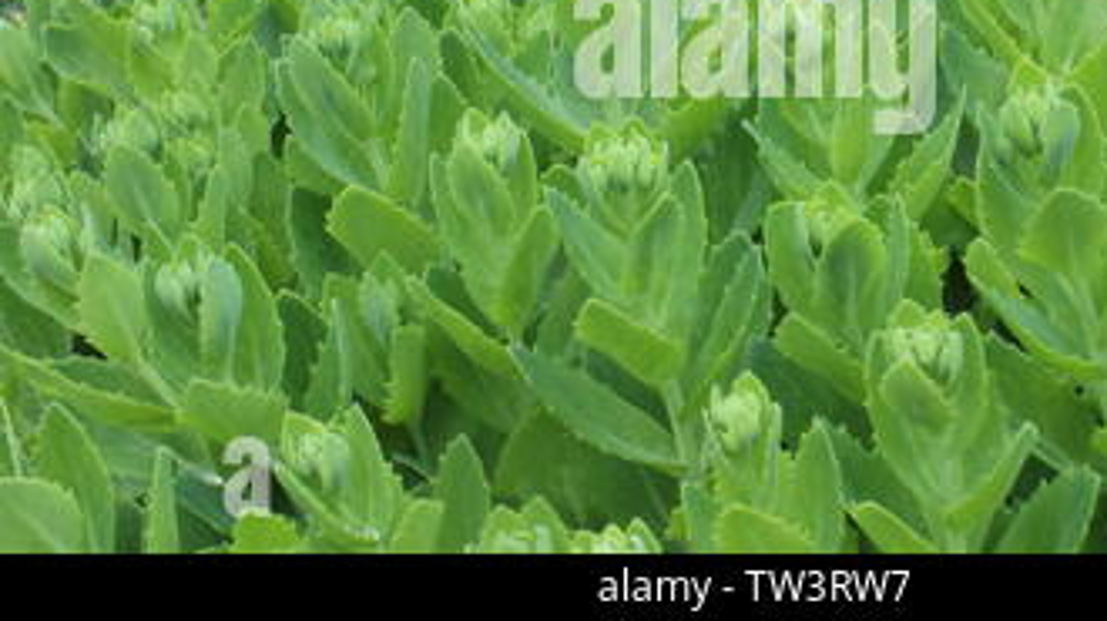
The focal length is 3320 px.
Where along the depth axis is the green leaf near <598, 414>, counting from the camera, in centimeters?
126cm
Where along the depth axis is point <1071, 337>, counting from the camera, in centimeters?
126cm
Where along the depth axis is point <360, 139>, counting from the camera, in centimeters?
141cm
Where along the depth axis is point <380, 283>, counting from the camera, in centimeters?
133cm
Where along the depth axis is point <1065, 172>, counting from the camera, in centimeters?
129cm
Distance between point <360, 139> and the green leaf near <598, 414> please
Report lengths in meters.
0.21m
